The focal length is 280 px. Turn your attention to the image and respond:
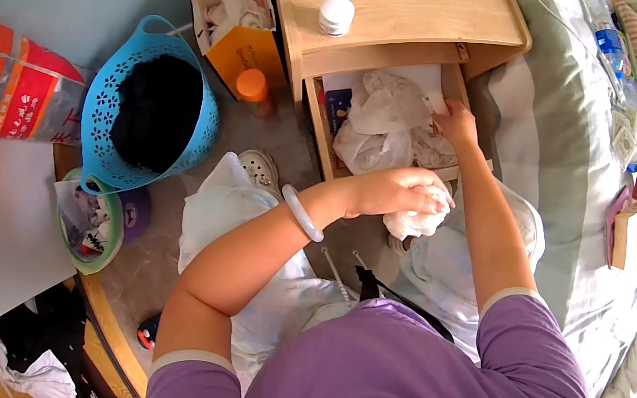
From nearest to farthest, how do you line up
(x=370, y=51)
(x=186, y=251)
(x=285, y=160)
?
(x=186, y=251), (x=370, y=51), (x=285, y=160)

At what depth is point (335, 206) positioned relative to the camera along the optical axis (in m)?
0.273

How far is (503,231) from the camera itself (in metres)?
0.296

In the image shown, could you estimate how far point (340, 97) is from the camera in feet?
2.018

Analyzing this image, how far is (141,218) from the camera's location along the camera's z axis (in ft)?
2.527

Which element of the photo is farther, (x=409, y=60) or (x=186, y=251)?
(x=409, y=60)

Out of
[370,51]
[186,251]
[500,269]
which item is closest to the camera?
[500,269]

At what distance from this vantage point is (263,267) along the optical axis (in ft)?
0.900

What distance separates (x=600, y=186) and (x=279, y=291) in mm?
600

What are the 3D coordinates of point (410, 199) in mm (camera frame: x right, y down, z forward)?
(88, 1, 261)

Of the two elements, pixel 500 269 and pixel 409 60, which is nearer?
pixel 500 269

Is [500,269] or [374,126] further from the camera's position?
[374,126]

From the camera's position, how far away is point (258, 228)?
27.8 cm

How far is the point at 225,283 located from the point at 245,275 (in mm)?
22

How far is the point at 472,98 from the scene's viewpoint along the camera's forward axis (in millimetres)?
554

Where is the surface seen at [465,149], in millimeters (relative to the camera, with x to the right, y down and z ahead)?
(226, -79, 392)

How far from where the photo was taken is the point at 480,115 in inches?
21.79

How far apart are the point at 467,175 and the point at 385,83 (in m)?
0.273

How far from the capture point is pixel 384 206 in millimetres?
264

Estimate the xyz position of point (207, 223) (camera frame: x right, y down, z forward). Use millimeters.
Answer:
(-130, 28, 311)

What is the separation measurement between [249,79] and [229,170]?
216 millimetres

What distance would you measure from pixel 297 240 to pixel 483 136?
0.519 metres

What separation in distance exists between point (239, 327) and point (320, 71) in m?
0.484
